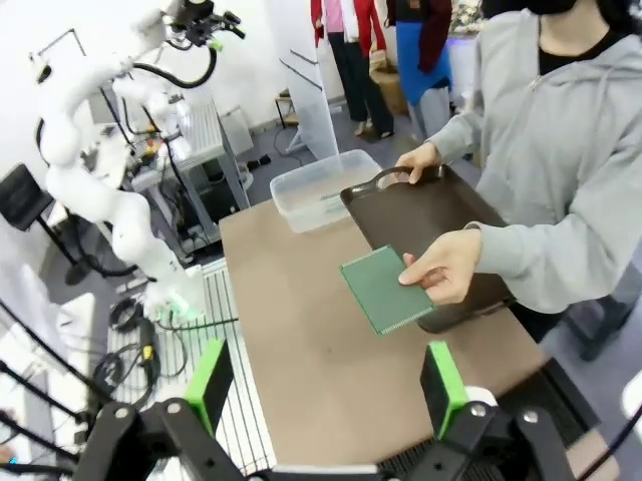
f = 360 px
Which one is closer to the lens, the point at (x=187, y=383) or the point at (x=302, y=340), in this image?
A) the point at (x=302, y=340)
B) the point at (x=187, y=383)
A) the point at (x=302, y=340)
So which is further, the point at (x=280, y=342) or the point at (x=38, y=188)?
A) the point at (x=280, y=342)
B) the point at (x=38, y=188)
B) the point at (x=38, y=188)
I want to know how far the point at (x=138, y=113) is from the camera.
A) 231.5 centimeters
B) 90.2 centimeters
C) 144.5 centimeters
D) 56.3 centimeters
A) 231.5 centimeters
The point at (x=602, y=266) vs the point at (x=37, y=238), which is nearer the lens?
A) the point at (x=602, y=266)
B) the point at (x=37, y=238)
A) the point at (x=602, y=266)
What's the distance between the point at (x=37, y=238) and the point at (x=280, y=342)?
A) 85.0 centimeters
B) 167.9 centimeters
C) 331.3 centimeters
C) 331.3 centimeters
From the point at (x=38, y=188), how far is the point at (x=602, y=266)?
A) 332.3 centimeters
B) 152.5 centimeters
A) 332.3 centimeters
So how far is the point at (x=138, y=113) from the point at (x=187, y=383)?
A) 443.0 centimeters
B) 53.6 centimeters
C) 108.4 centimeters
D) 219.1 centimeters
D) 219.1 centimeters
